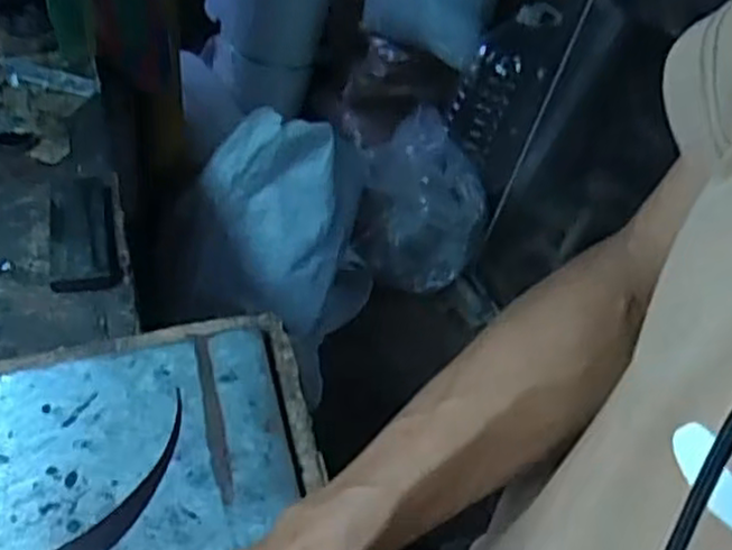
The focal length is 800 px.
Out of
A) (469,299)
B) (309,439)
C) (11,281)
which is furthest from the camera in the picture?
(469,299)

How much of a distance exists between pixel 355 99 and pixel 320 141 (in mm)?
788

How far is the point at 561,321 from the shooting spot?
420 mm

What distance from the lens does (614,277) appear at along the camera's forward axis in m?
0.407

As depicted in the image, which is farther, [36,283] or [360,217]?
[360,217]

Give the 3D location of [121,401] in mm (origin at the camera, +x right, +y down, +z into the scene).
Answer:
(-175, 90, 567)

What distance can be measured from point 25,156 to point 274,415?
0.461m

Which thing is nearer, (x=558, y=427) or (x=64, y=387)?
(x=558, y=427)

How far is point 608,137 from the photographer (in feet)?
6.026

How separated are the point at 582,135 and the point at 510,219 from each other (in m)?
0.241

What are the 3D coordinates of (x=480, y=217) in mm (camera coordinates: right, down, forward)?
(253, -128, 1801)

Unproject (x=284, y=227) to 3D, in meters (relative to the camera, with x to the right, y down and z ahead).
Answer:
(-0.137, -0.079, 1.335)

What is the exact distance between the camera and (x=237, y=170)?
1236mm

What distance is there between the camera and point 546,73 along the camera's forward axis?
5.693 feet

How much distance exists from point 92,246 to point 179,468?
0.826 feet

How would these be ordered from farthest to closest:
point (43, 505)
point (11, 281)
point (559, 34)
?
point (559, 34) → point (11, 281) → point (43, 505)

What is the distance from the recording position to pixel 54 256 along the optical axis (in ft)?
2.305

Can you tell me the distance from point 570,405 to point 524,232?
1511 mm

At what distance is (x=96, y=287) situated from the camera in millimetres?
680

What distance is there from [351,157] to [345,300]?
31.6 centimetres

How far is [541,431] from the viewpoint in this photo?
1.370ft

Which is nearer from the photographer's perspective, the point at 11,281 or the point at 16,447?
the point at 16,447

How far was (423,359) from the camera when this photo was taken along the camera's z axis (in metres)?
1.984
